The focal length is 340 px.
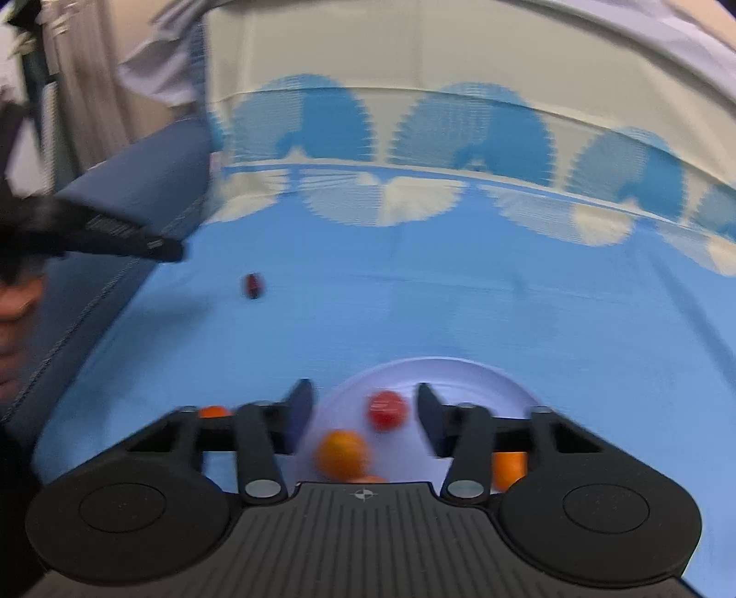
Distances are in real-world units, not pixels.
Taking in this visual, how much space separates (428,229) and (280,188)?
293mm

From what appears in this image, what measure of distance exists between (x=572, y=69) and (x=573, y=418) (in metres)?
0.523

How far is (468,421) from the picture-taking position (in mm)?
87

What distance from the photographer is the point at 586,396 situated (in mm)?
260

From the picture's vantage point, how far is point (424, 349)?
32.3 centimetres

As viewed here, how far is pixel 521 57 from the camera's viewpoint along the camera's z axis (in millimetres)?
395

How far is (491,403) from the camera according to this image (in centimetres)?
26.1

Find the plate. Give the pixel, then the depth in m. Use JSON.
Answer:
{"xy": [483, 373], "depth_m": 0.267}

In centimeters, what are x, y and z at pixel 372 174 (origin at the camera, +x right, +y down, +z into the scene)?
(1.2, -23.1, 56.3)

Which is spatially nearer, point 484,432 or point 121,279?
point 484,432

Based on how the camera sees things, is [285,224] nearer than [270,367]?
No

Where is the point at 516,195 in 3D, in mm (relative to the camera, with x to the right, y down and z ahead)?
(244, -184, 500)

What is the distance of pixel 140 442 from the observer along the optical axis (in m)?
0.067

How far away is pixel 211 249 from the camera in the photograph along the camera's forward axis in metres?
0.482

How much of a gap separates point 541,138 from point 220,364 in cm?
56.8

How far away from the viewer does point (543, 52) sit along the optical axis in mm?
379

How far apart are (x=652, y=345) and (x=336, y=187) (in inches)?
20.63

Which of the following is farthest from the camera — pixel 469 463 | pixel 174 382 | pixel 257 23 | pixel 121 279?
pixel 257 23
